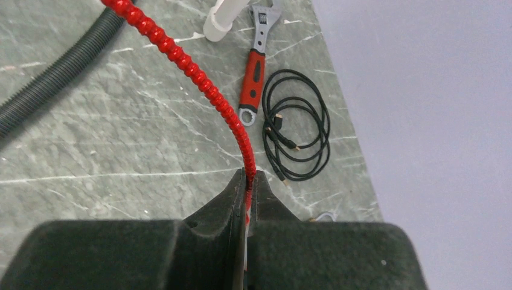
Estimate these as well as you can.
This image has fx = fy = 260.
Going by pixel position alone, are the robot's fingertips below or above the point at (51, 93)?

below

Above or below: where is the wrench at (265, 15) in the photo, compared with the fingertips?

above

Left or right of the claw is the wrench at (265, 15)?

right

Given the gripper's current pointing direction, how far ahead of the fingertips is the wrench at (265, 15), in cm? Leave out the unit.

39.8

